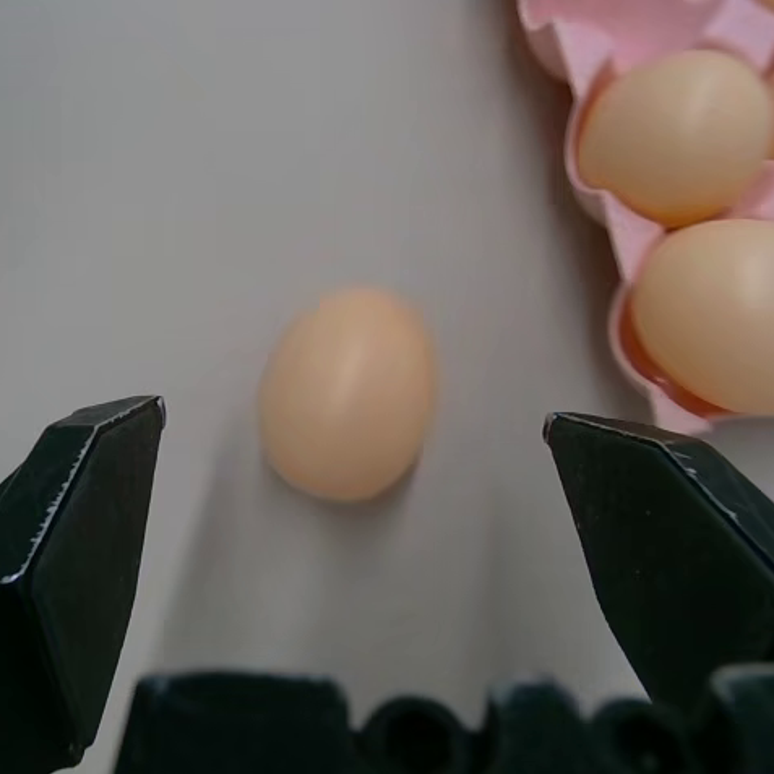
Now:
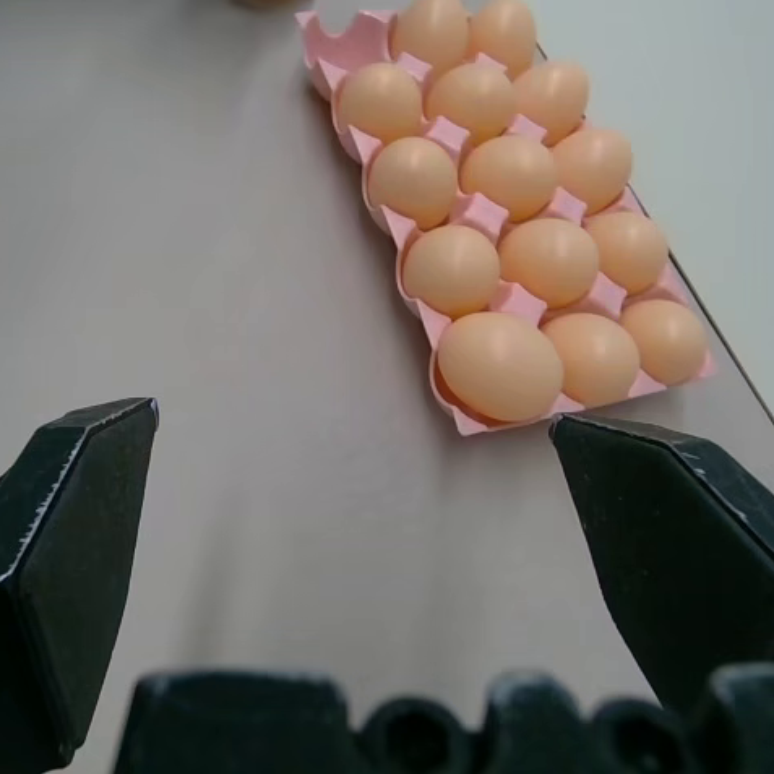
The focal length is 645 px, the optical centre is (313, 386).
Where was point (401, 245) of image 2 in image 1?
[583, 90]
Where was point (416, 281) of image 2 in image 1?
[606, 159]
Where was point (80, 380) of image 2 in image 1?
[55, 314]
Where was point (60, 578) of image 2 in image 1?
on the gripper
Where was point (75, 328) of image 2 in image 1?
[52, 231]
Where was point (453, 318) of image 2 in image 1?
[670, 228]
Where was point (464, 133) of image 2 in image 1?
out of view
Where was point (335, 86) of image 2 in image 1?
out of view
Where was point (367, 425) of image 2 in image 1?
[498, 399]
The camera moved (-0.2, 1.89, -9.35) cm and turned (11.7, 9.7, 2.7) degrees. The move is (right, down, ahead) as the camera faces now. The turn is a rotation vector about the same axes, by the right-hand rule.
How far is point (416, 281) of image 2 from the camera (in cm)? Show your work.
Same point in image 1: (606, 159)
Lens distortion: small
With the camera's turn undone = (606, 159) rotated by (-11.7, -9.7, -2.7) degrees = (465, 298)
Disparity in x = 465 - 416 = 49 px
Pixels from centre = 465 - 313 = 152 px
Depth = (focal length * move right - pixels from centre * move ahead) / disparity = (645 * (-0.2) - 152 * (-9.35)) / 49 = (-129 - (-1421.2)) / 49 = 1292.2 / 49 = 26.4 cm
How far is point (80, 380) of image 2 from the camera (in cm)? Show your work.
Same point in image 1: (55, 314)
Lens distortion: small
With the camera's turn undone = (55, 314) rotated by (-11.7, -9.7, -2.7) degrees = (-83, 462)
Disparity in x = -83 - 80 = -163 px
Pixels from centre = -83 - 313 = -396 px
Depth = (focal length * move right - pixels from centre * move ahead) / disparity = (645 * (-0.2) - (-396) * (-9.35)) / (-163) = (-129 - 3702.6) / (-163) = -3831.6 / (-163) = 23.5 cm
